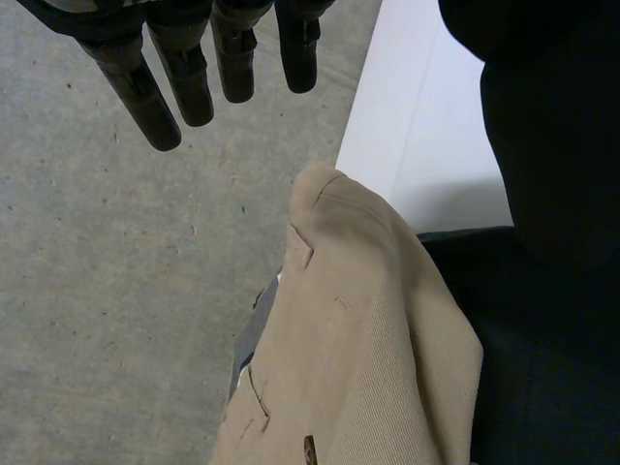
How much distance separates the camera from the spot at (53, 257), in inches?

17.7 inches, roughly.

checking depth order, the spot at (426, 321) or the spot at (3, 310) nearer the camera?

Pretty sure it's the spot at (426, 321).

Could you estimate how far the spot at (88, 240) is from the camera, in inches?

That's 18.1 inches.

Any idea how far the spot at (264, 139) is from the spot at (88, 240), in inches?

They're about 10.0 inches apart.

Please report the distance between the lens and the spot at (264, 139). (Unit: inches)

That's 20.1 inches.

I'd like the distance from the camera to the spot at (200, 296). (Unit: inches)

Its depth is about 20.0 inches.

